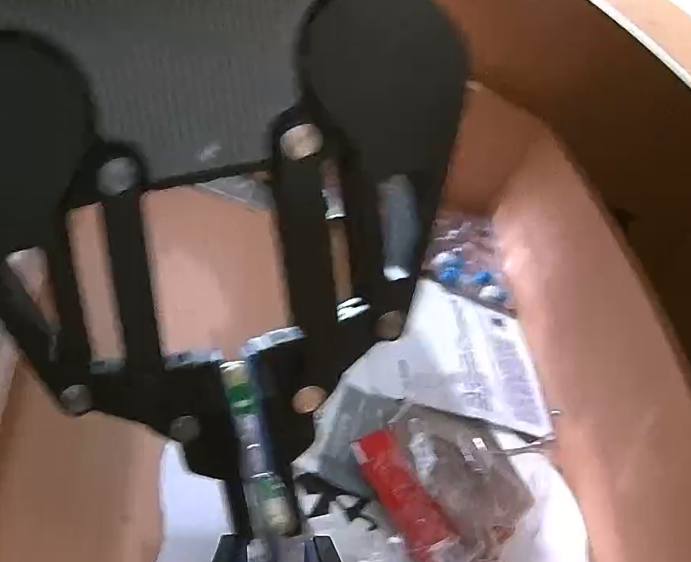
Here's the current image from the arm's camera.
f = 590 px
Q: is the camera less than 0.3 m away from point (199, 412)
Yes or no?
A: Yes
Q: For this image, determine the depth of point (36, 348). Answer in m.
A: 0.148 m, roughly.
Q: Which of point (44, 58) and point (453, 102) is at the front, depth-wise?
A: point (44, 58)
